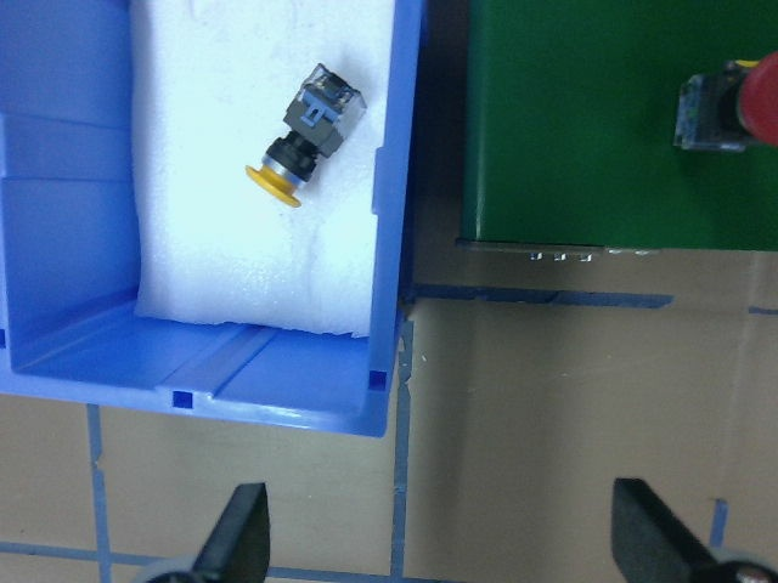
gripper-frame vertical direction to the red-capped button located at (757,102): up
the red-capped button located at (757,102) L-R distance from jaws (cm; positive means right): +14.4
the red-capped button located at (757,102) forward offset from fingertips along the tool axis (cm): 9.8
